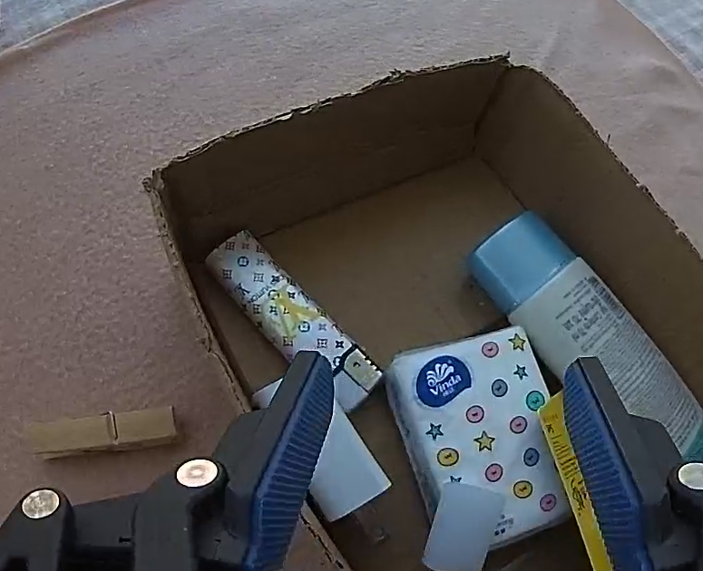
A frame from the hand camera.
From the lens, the open cardboard box at x=355, y=117 is about 20.7 cm away.
Between the star-print tissue pack at x=482, y=434 and the blue cap at x=522, y=261, the one that lies farther from the camera is the blue cap.
Seen from the camera, the wooden clothespin at x=105, y=430 lies at a depth of 18.7 cm.
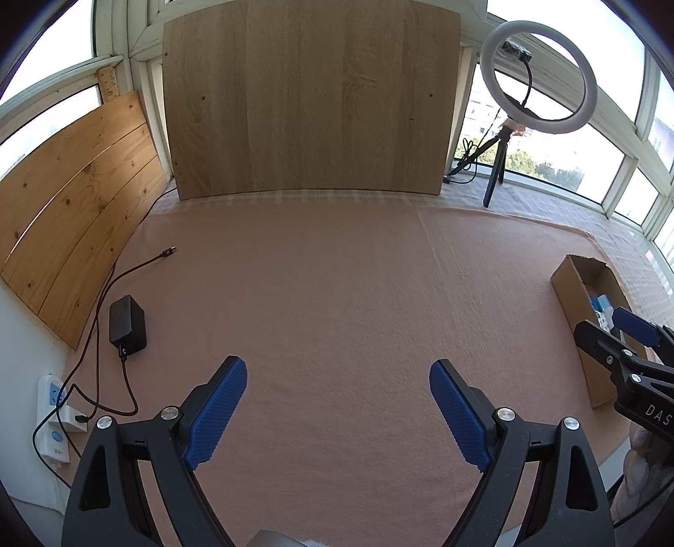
From the lens, the black power adapter at x=128, y=326 is about 23.5 cm away.
Between the spot at pixel x=232, y=185 and the spot at pixel x=383, y=426, the one that lies farther from the camera is the spot at pixel x=232, y=185.
Seen from the camera, the spot at pixel x=129, y=266 lies at a depth of 33.9 cm.
